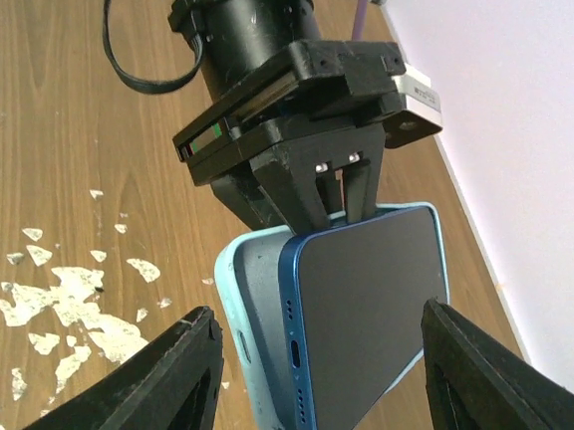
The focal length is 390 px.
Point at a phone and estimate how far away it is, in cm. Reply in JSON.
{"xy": [357, 283], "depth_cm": 14.9}
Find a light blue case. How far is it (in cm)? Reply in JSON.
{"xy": [257, 330], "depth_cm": 13.7}
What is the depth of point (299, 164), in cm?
14.4
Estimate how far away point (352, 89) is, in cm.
13.8
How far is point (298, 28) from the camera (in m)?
0.159
